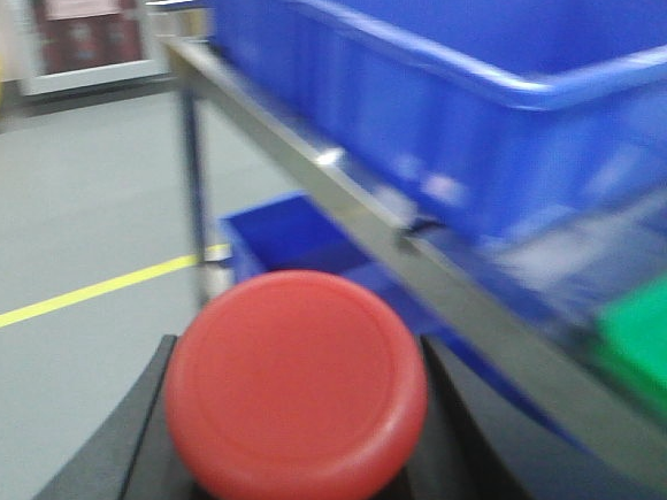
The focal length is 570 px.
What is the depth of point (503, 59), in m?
0.847
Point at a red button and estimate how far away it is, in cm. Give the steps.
Pixel: (297, 391)
Opposite edges: (165, 394), (427, 394)
Span in pixels = 427 - 165 = 262 px
Real span ≈ 4.0 cm
Depth = focal length × real span / span in pixels = 570 × 4.0 / 262 = 8.7 cm
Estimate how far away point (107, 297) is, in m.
1.773
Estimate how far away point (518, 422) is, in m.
0.089
